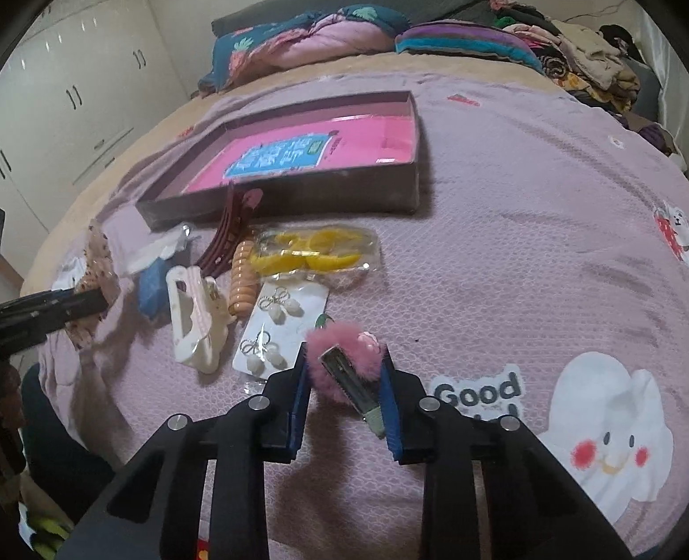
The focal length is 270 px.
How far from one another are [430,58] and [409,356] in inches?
40.63

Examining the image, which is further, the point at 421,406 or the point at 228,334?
the point at 228,334

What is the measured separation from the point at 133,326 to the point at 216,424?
17.9 centimetres

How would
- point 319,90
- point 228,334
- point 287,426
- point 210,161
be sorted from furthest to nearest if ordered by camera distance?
1. point 319,90
2. point 210,161
3. point 228,334
4. point 287,426

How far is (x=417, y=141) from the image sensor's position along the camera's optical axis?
19.9cm

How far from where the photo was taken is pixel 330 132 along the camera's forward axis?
311 millimetres

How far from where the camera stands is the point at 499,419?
65 mm

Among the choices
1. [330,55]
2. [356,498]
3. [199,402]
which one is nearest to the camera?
[356,498]

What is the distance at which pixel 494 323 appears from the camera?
0.125 meters

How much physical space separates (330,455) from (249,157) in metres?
0.330

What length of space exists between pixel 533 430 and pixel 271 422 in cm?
11.6

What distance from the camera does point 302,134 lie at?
0.327 m

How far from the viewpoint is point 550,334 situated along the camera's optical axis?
11.2 centimetres

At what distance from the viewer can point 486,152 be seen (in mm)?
221

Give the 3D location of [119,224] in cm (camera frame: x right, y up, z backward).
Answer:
(-35.0, 8.8, -30.9)

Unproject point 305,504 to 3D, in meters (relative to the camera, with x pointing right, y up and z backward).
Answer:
(-0.018, -0.102, -0.092)

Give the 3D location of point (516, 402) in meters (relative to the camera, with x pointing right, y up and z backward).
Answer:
(0.082, -0.058, -0.100)

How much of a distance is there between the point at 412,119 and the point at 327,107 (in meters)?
0.129

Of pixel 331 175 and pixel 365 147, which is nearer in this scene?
pixel 331 175

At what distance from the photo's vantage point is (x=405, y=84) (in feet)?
1.362

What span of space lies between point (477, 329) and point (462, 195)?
0.374 ft

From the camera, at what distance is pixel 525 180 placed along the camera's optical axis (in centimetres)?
18.7

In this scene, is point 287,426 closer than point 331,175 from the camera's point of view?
Yes
